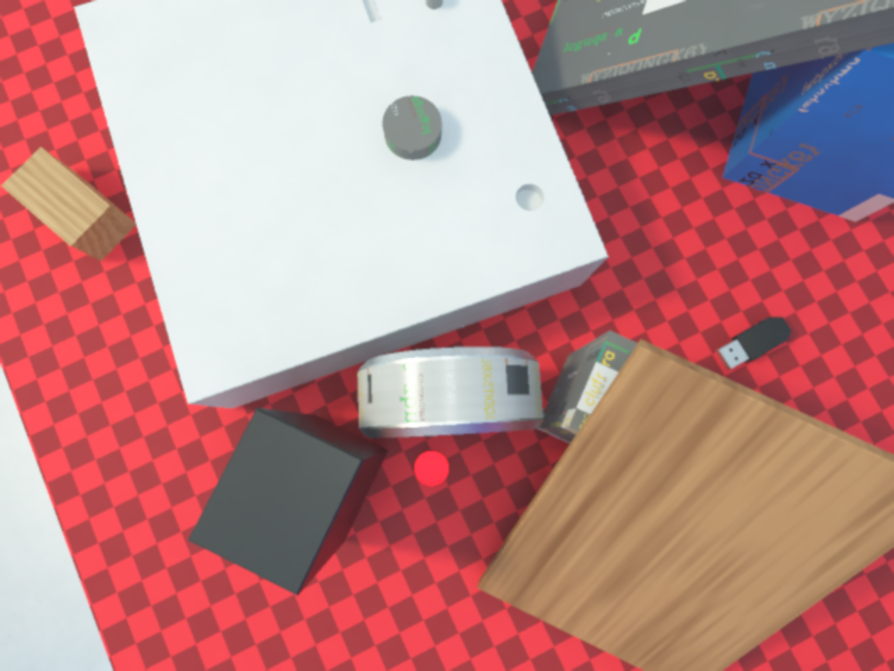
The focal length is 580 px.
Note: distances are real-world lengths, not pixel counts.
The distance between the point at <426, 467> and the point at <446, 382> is 9.2 centimeters.
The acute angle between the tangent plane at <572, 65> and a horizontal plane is 46°.
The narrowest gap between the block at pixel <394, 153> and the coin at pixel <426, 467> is 5.7 centimeters.
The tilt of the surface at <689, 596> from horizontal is 44°.
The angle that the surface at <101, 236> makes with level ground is 90°.
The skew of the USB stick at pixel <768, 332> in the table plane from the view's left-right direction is 29°.
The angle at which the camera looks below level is 81°.
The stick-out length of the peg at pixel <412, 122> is 1.0 centimeters.
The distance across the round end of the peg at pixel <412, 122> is 2.8 centimeters.
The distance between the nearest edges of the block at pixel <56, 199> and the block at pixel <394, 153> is 2.1 centimeters.
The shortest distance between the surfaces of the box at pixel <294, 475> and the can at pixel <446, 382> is 0.4 centimeters.
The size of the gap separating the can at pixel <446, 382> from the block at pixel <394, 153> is 0.8 centimeters.
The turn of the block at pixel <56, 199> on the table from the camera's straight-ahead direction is 54°.
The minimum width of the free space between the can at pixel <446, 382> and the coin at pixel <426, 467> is 0.9 centimeters.
